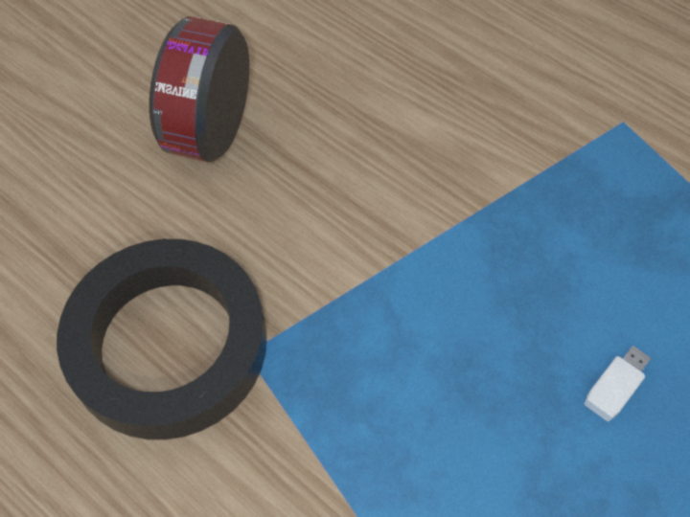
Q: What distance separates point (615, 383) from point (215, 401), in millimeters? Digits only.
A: 217
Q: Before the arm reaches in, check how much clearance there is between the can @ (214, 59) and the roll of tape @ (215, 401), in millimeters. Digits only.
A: 54
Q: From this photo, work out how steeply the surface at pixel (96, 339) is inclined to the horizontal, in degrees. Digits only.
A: 90
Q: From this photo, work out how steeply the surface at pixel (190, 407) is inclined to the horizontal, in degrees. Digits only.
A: 0
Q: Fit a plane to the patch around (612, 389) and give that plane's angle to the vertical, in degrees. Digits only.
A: 90
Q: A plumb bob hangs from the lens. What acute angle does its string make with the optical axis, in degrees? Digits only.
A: 29
